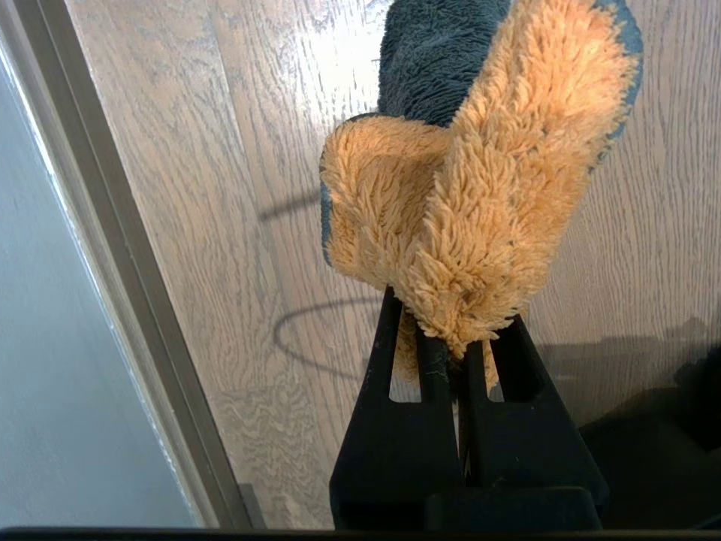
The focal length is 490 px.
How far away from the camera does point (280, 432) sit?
0.635 metres

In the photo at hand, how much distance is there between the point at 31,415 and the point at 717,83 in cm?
64.9

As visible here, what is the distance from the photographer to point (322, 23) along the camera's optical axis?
436 millimetres

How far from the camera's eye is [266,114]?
0.472m

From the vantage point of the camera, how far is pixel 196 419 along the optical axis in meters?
0.598

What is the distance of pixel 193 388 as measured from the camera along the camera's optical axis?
0.598 meters

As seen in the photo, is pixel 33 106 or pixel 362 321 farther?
pixel 362 321

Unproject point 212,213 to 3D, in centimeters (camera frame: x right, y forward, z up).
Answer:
(-15.0, 51.8, 5.8)

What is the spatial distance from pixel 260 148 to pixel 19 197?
197 mm

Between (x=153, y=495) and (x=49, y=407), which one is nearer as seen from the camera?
(x=49, y=407)

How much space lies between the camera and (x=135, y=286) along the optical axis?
509 mm

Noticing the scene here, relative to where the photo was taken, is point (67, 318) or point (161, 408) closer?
point (67, 318)

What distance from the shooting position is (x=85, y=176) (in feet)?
1.490

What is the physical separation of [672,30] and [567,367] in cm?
35.6

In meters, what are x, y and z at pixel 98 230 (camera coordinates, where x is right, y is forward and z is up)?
(-0.236, 0.465, 0.036)

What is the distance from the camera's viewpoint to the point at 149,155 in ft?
1.630

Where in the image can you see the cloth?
(474, 188)

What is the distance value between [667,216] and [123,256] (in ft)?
1.778

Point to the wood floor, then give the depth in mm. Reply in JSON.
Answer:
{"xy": [218, 151], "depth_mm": 490}
